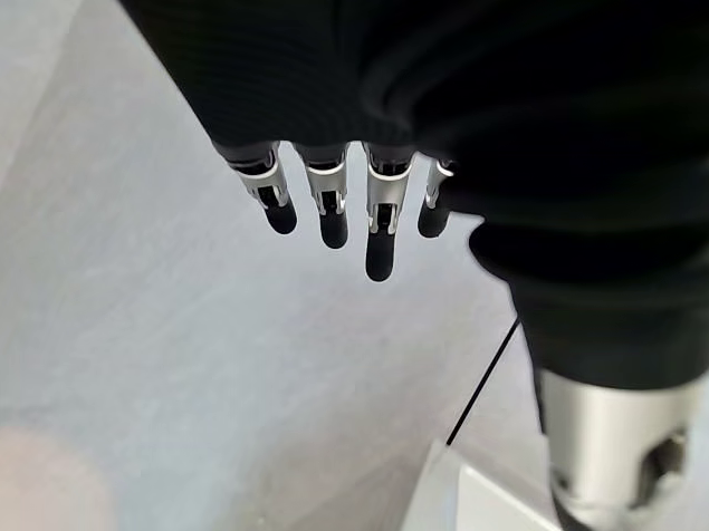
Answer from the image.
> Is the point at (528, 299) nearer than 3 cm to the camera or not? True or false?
False.
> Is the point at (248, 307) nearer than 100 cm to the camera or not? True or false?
True.
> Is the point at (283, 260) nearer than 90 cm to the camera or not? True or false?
True.
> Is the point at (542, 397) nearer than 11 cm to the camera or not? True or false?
True.
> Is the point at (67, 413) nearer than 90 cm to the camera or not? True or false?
True.
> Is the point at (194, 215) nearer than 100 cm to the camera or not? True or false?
True.
